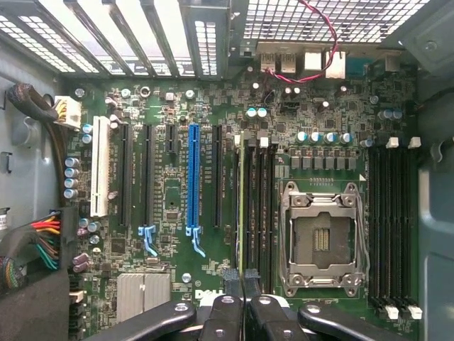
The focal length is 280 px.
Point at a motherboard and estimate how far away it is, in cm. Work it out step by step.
Location: (252, 170)
Edges: (68, 202), (414, 202)
Size in the image = 414 - 68 = 346 px
Actual size ≈ 31.6 cm
Distance = focal length * actual size / size in the image = 280 * 31.6 / 346 = 25.6 cm
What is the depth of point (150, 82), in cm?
25.6
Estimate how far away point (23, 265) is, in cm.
19.6
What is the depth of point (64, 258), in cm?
22.8
